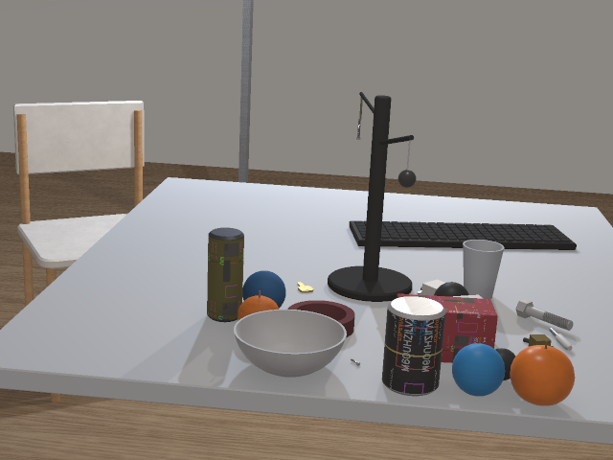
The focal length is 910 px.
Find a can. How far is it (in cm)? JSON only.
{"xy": [225, 273], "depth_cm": 133.2}
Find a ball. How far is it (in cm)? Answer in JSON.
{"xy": [265, 287], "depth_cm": 136.0}
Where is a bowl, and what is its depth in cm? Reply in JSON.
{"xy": [289, 338], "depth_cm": 126.9}
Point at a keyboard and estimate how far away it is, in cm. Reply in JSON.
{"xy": [464, 232], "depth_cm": 181.6}
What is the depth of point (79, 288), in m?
1.462
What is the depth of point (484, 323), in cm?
123.8
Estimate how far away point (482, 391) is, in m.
1.138
